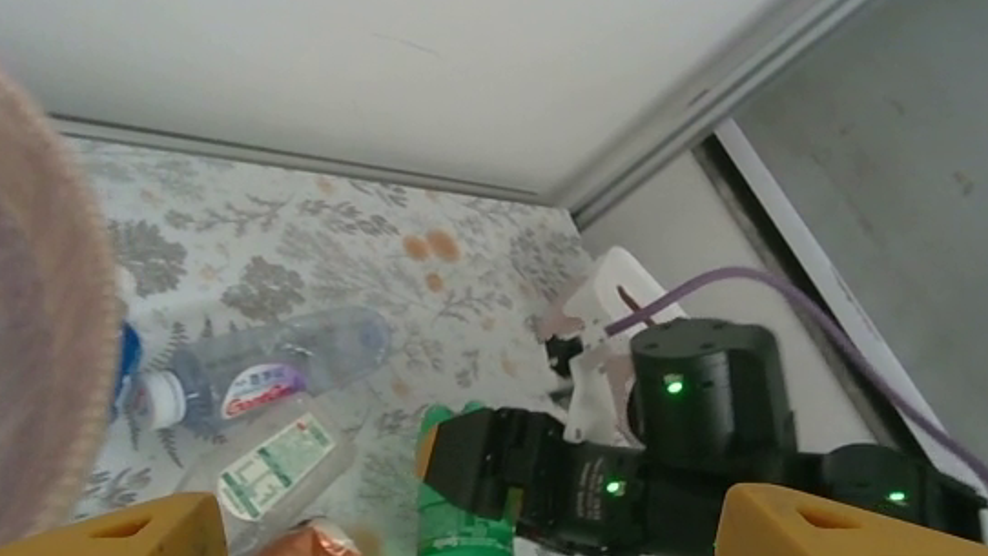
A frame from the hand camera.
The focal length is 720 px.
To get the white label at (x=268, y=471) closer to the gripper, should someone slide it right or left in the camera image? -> right
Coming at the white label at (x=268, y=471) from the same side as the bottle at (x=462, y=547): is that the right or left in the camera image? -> right
